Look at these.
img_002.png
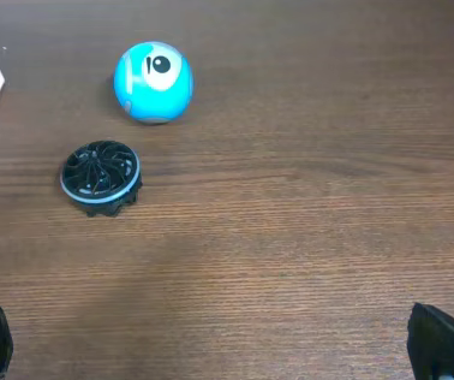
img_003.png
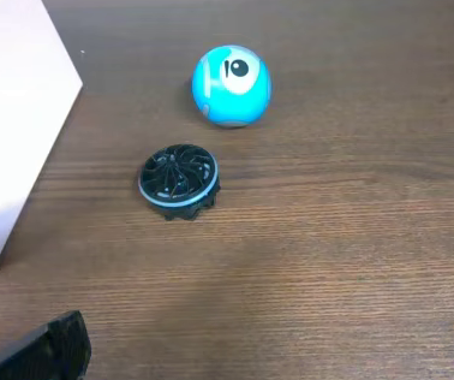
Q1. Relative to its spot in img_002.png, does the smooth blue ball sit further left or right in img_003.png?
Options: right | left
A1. right

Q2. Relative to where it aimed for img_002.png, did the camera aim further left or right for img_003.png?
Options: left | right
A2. left

